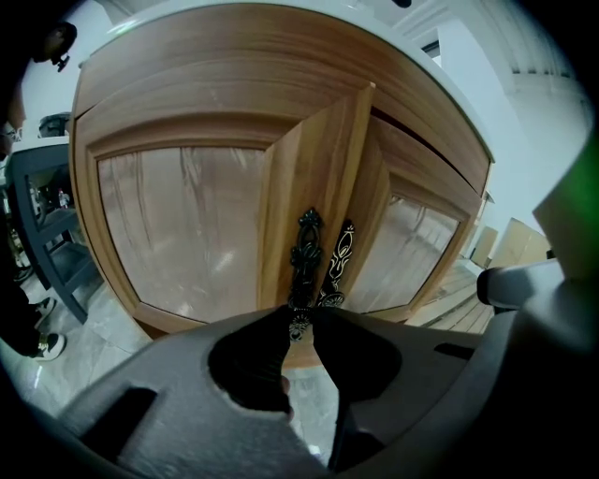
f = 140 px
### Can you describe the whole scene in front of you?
I'm facing a wooden cabinet with two framed doors and ornate dark metal handles, and my gripper's jaws are right by the handles. One of the doors looks slightly open. Around the cabinet I can see a shiny tiled floor, a dark blue-grey piece of furniture and someone's shoes on the left, and pale walls on the right.

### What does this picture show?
It shows a gripper reaching toward the ornate handles of a two-door wooden cabinet with a light-coloured top.

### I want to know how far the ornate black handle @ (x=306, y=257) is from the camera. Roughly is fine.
0.10 m

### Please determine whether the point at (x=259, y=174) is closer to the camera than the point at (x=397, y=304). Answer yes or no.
Yes

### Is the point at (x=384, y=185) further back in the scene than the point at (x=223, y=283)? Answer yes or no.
No

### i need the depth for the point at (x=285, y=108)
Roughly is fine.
0.07 m

